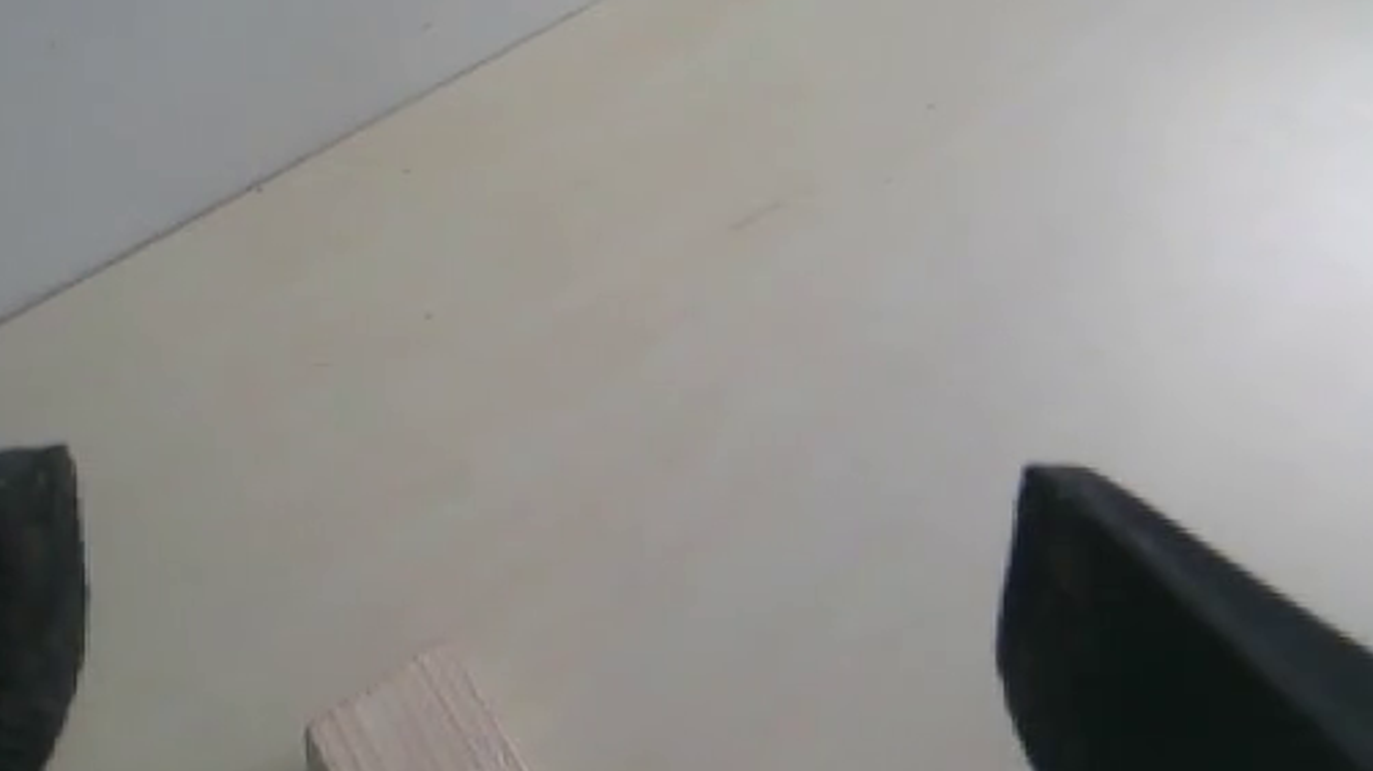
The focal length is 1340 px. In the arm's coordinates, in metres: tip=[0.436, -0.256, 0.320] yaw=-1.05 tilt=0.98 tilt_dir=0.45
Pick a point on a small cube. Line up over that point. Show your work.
Small cube: at (419, 766)
Where the gripper would land: below the image
Offset right in the image: about -0.006 m
Offset up in the image: about 0.048 m
Image right, in the arm's axes = (cos(yaw), sin(yaw)) = (cos(-1.05), sin(-1.05)) = (0.498, -0.867)
Image up, in the arm's axes = (-sin(yaw), cos(yaw)) = (0.867, 0.498)
Move = offset right * image right + offset up * image up = -0.006 * (0.498, -0.867) + 0.048 * (0.867, 0.498) = (0.039, 0.029) m
Target = tip + move = (0.436, -0.256) + (0.039, 0.029) = (0.475, -0.227) m
Length of the move = sqrt(0.039^2 + 0.029^2) = 0.049 m
Lined up before moving (within 0.02 m)? 0.049 >= 0.02, so no
